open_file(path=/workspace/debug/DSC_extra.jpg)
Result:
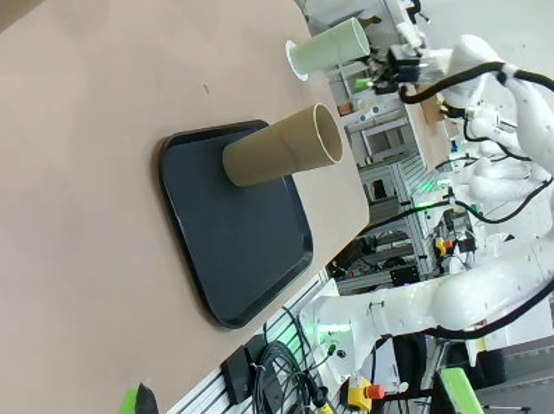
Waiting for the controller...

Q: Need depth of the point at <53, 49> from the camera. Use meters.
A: About 0.49 m from the camera.
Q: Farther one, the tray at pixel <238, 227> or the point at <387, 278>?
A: The point at <387, 278>, by depth.
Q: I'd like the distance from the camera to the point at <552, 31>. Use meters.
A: It's roughly 4.18 m from the lens.
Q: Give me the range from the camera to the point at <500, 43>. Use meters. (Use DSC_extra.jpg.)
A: Looks like 4.41 m.
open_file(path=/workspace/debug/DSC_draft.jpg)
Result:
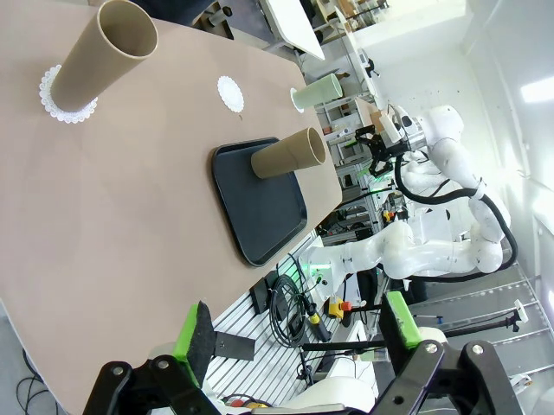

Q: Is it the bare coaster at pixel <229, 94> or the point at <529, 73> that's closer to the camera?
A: the bare coaster at pixel <229, 94>
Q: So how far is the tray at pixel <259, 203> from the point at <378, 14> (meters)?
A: About 4.72 m, straight-line.
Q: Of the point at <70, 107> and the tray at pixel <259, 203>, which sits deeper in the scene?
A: It's the tray at pixel <259, 203>.
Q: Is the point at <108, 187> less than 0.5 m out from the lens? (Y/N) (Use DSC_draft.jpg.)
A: Y.
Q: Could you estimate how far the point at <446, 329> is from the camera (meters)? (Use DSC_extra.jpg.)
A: Roughly 1.03 m.
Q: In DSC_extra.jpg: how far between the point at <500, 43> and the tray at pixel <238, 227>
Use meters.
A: Looks like 4.61 m.
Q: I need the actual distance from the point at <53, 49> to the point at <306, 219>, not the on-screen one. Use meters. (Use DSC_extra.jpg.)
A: It comes to 0.57 m.
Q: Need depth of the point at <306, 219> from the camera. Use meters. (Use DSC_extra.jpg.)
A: About 0.93 m.
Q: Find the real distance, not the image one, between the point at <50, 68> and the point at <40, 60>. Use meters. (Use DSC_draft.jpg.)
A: Roughly 0.02 m in a straight line.
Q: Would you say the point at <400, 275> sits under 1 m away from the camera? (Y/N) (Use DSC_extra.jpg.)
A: N.
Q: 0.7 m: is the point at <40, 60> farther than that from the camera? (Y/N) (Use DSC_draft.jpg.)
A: N.
